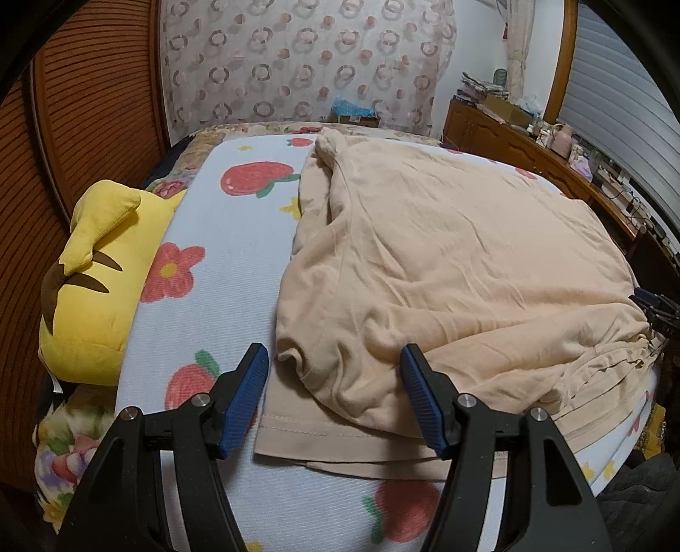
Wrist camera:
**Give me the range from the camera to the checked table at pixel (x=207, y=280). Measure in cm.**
No checked table in view

